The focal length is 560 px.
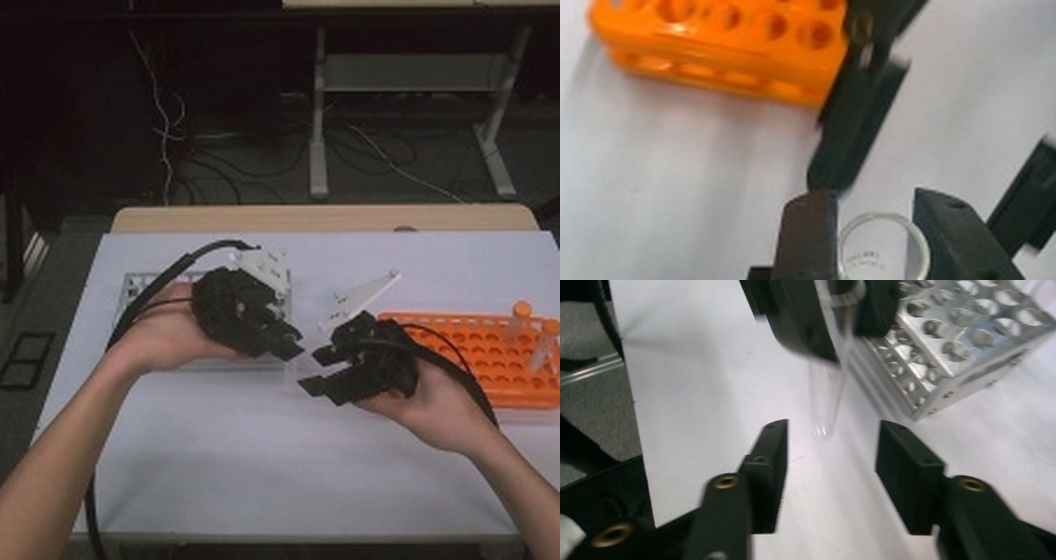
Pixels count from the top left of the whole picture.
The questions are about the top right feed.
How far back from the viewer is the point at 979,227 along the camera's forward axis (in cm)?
9.2

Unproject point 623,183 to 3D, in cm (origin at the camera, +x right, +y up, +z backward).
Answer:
(-9.3, -2.2, -28.2)

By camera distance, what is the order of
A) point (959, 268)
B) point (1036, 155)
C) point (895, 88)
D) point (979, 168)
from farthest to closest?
point (979, 168) → point (895, 88) → point (1036, 155) → point (959, 268)

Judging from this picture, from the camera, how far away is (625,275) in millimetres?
260

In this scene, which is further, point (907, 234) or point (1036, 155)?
point (1036, 155)

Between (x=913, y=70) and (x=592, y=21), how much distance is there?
167mm

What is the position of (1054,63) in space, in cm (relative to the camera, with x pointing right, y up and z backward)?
(14.2, 4.4, -32.3)

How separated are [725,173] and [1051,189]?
0.627 ft

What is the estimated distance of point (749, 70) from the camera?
265 mm

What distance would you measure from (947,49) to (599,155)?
0.199 meters

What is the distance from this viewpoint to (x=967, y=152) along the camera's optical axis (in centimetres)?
29.5

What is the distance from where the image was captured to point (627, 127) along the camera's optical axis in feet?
0.973

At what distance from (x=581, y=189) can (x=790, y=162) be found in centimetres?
10.5

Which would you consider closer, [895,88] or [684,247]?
[895,88]

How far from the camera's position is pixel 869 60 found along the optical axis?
0.135m

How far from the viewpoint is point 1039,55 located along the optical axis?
0.325m

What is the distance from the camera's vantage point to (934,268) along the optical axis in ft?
0.299
